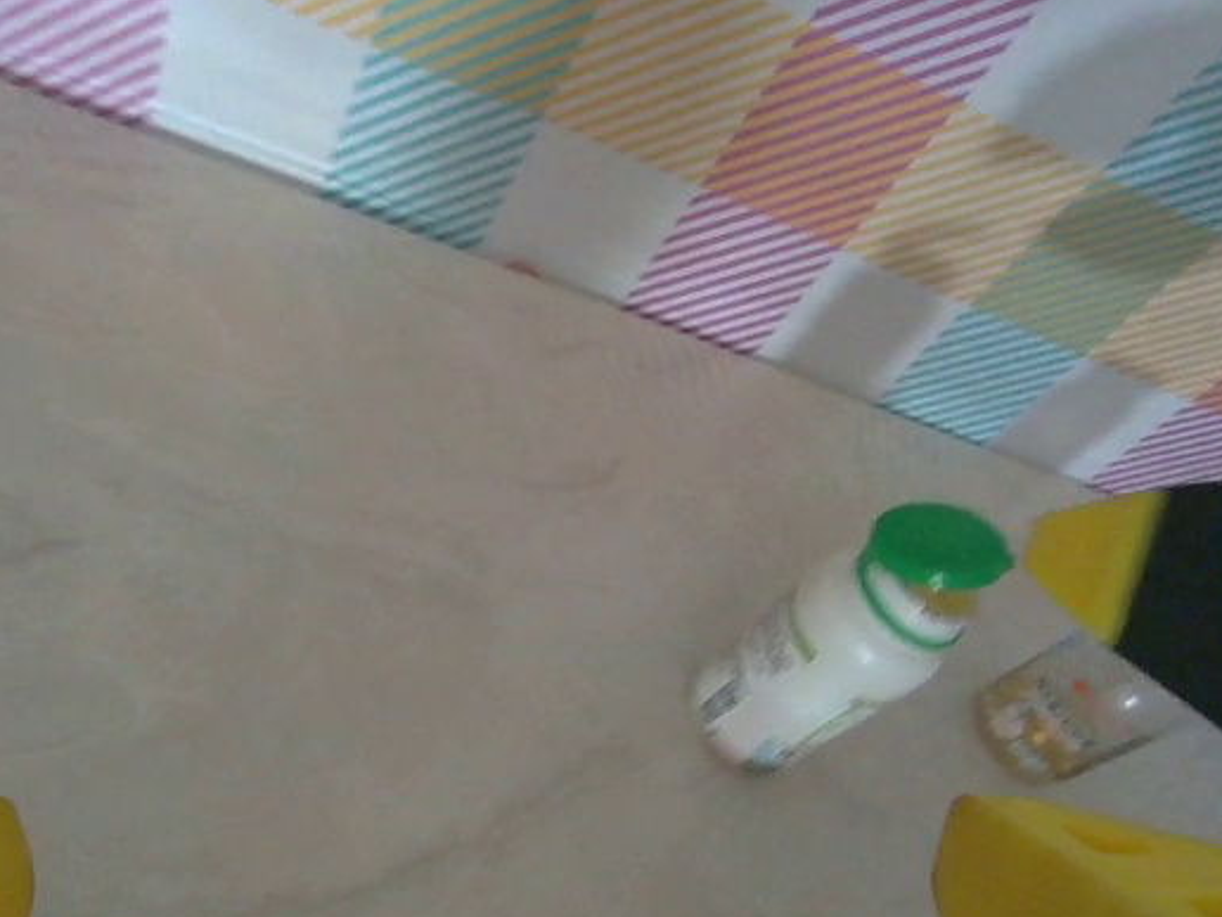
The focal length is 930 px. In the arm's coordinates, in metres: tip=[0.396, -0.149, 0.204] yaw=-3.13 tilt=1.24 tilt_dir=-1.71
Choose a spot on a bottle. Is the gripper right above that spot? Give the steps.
Bottle: pixel (870, 624)
Where the gripper would land: below the picture
Offset right in the picture ≈ 0.174 m
Offset up in the picture ≈ 0.132 m
Picture right, in the arm's axes = (cos(yaw), sin(yaw)) = (cos(-3.13), sin(-3.13)) = (-1.000, -0.012)
Picture up, in the arm's axes = (-sin(yaw), cos(yaw)) = (0.012, -1.000)
Move = offset right × picture right + offset up × picture up = 0.174 × (-1.000, -0.012) + 0.132 × (0.012, -1.000) = (-0.172, -0.134) m
New position = tip + move = (0.396, -0.149) + (-0.172, -0.134) = (0.224, -0.283) m
Distance to move = √((-0.172)² + (-0.134)²) = 0.218 m
Lined up (within 0.02 m)? 0.218 ≥ 0.02, so no
